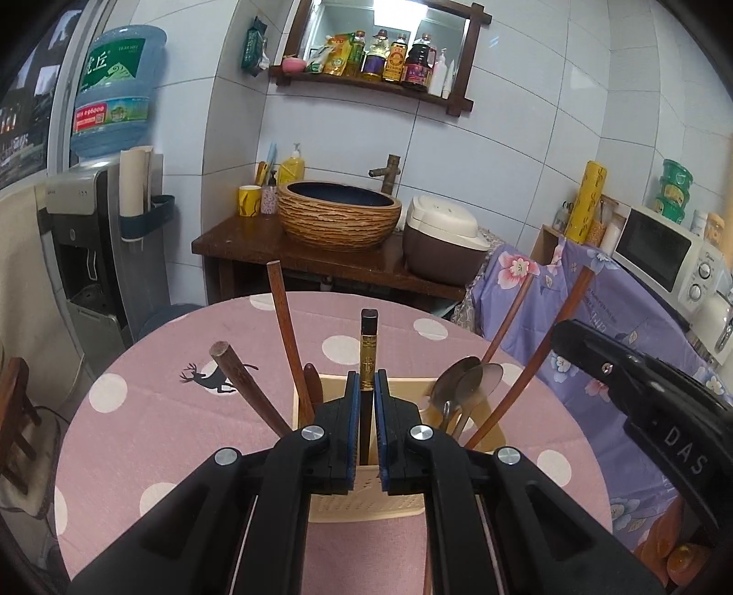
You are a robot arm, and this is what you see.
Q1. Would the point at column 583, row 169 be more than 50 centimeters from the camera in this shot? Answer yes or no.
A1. yes

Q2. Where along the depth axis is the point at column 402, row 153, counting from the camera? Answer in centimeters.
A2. 96.1 centimeters

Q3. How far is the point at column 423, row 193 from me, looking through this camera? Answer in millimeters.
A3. 1045 millimeters

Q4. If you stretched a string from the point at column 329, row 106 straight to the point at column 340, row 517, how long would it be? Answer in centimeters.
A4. 116.6 centimeters

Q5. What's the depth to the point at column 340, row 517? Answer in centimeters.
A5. 21.5 centimeters

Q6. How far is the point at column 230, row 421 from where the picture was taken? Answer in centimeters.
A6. 28.8 centimeters

